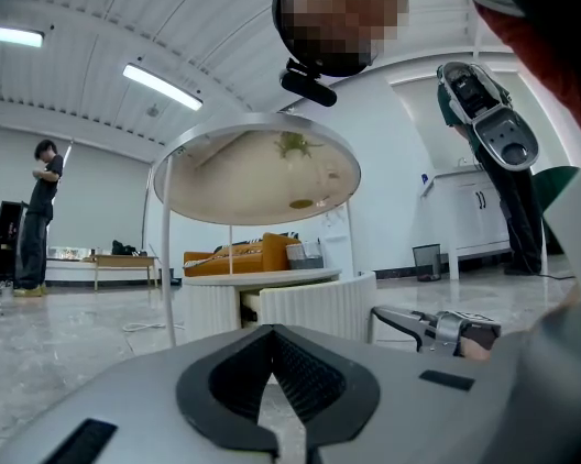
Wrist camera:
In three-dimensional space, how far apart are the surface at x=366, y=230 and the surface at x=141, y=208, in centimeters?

367.3 centimeters.

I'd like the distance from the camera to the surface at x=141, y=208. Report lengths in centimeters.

240.8 centimeters.

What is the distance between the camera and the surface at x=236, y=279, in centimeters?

25.8 centimeters.

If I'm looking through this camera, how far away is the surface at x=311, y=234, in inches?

78.6 inches.

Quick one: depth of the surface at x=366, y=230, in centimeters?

172.0 centimeters.

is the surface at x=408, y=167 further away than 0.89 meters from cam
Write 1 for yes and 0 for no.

1

